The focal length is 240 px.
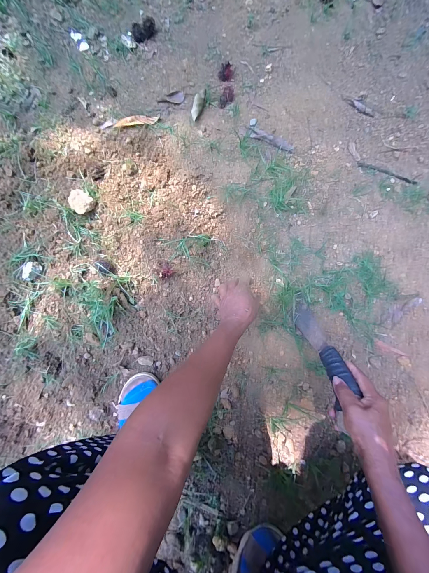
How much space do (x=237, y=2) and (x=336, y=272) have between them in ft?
3.006

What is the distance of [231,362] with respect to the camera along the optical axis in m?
0.592

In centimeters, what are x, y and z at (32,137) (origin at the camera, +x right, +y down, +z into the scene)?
(-54.2, -44.5, 70.9)

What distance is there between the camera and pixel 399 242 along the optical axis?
1.956 feet

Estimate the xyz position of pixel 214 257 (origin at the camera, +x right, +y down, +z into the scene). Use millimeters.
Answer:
(-1, -77, 622)

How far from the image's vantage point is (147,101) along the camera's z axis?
2.383ft

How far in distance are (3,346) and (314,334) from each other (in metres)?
0.739

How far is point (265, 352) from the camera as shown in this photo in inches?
22.56

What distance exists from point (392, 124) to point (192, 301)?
77.0 centimetres

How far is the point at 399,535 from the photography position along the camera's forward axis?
0.265 meters

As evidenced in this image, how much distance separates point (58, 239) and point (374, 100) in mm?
969

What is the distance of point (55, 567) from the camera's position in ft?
0.456

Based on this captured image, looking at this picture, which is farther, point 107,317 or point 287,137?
point 287,137

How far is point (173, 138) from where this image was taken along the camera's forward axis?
0.667 metres

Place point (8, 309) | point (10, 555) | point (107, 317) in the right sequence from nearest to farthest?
1. point (10, 555)
2. point (107, 317)
3. point (8, 309)

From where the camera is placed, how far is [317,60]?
0.722 metres

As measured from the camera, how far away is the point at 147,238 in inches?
23.41

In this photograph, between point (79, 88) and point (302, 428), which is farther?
point (79, 88)

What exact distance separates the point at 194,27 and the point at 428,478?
1248 mm

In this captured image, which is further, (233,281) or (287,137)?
(287,137)

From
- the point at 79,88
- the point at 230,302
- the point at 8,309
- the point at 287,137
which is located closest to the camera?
the point at 230,302

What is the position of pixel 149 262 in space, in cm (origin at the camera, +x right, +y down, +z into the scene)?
(-16.1, -5.8, 58.7)

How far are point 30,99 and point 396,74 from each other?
1.124 metres
